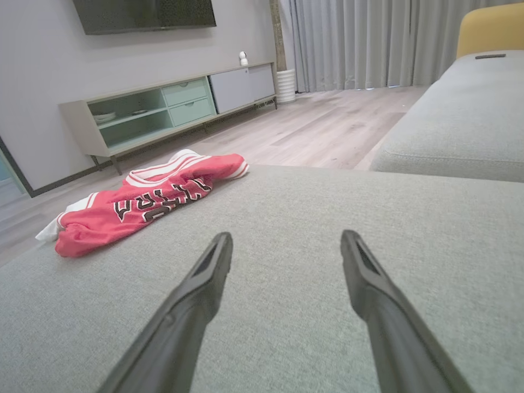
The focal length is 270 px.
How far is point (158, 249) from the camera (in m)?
0.31
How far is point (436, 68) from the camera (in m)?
3.10
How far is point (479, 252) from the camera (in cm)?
22.1
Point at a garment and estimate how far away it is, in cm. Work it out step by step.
Pixel: (111, 213)
Endpoints: (57, 240), (223, 155)
Size in the image = √((223 - 57)² + (240 - 155)²) = 186 px
True size ≈ 27.0 cm
Distance from the camera = focal length × true size / size in the image = 270 × 27.0 / 186 = 39.2 cm
